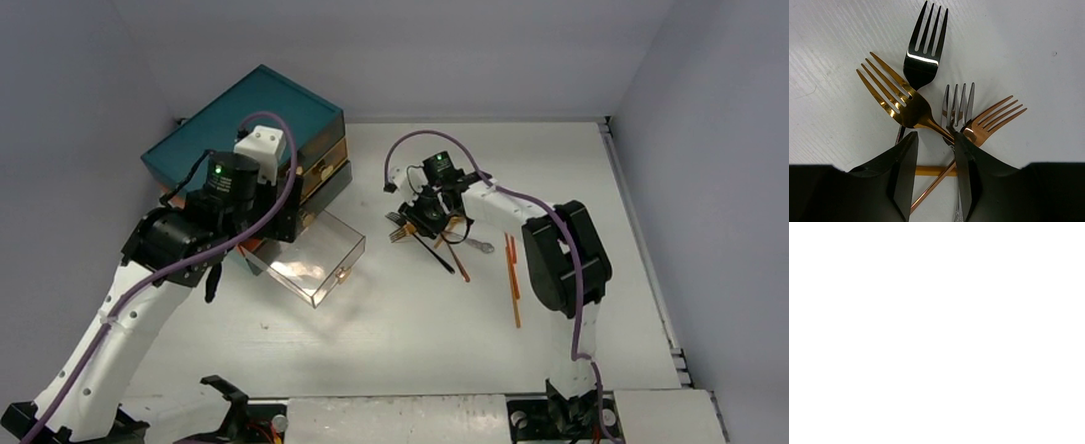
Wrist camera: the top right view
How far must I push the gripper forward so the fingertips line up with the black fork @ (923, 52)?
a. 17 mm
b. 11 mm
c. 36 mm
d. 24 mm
c
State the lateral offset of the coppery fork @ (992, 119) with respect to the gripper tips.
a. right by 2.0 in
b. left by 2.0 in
a
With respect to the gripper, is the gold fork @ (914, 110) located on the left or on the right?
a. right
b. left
b
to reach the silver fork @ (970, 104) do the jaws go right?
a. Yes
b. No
a
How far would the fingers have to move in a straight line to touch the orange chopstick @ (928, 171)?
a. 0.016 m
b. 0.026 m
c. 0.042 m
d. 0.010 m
c
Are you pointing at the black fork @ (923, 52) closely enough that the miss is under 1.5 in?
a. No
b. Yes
a
